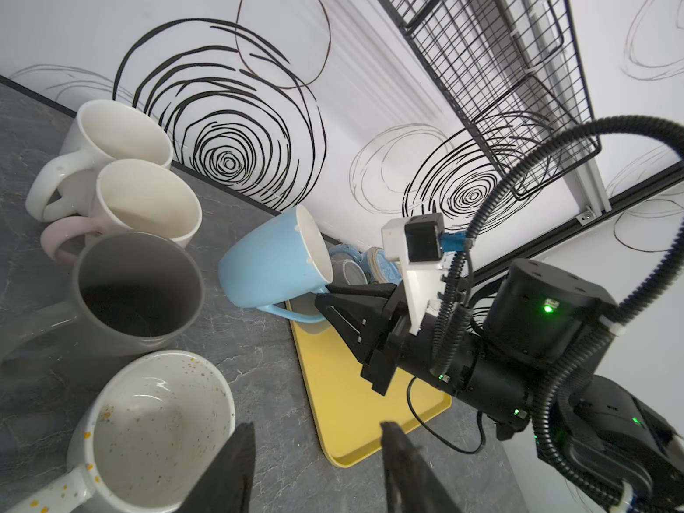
distance from camera to the speckled white mug at <156, 433> - 25.8 cm
the yellow tray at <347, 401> left/right of gripper - Right
the light blue ceramic mug at <269, 269> left/right of gripper - Left
remaining TCP advance to the yellow tray - 23.9 cm
left or right from the gripper to the speckled white mug at <156, 433> - Left
TCP approach offset of the light blue ceramic mug at <269, 269> - 18.5 cm
